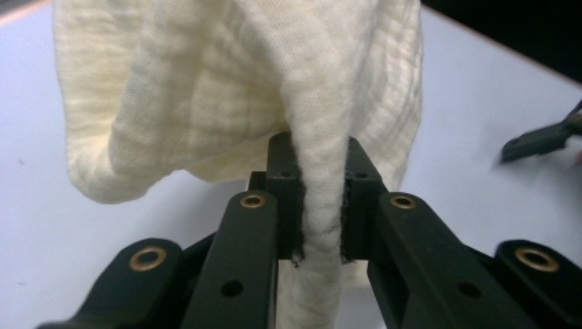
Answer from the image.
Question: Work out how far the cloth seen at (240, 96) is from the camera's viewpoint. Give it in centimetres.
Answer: 10.0 cm

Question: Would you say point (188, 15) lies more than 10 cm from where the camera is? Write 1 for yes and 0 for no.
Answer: 0

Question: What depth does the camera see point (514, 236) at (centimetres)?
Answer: 20.0 cm

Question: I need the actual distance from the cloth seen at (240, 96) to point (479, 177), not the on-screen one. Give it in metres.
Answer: 0.200 m

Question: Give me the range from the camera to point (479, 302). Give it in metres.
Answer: 0.047 m

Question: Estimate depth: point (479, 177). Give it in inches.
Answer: 8.7 in

